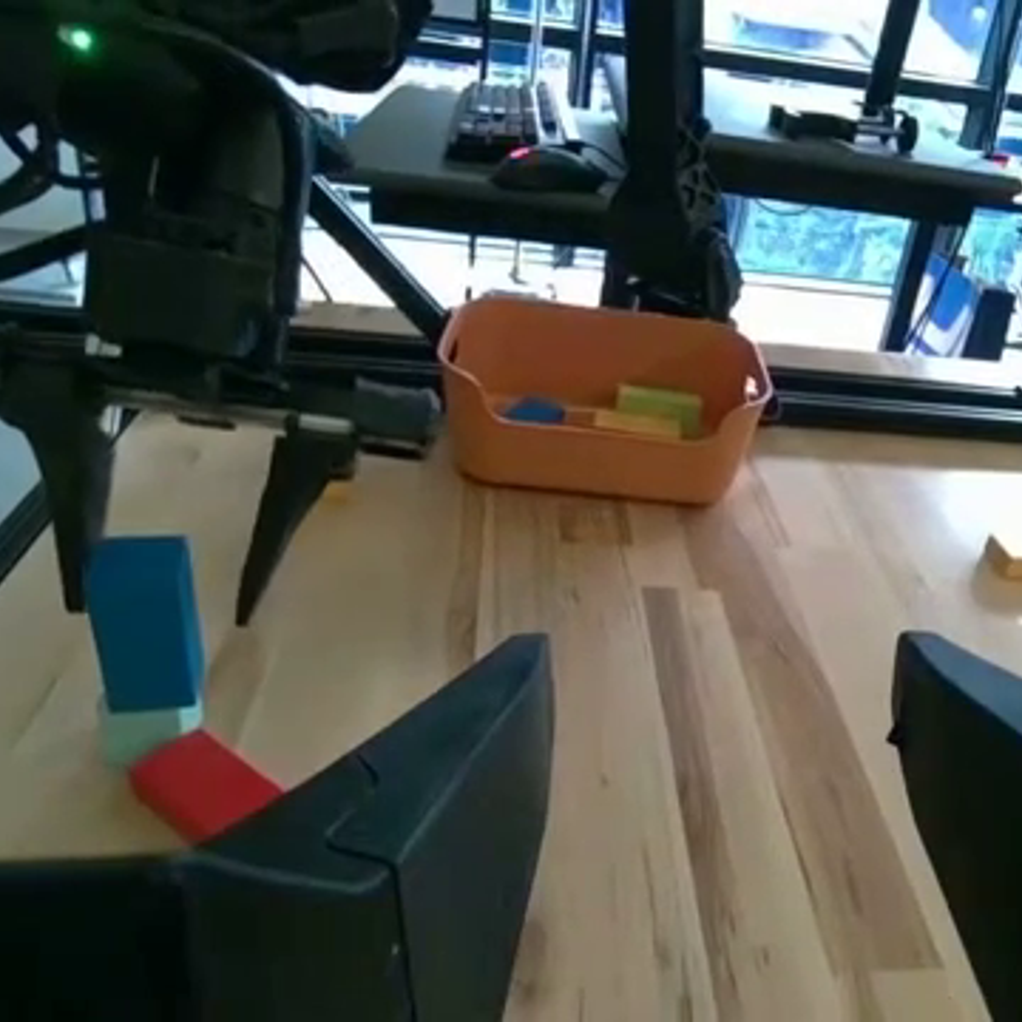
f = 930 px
Please estimate how far the blue rectangular wooden block at <140, 580> lies from the red block at <205, 790>. (in m) Format: JSON Answer: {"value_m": 0.083}
Can you estimate how long the blue rectangular wooden block at <140, 580> is (m)? Format: JSON Answer: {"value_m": 0.066}
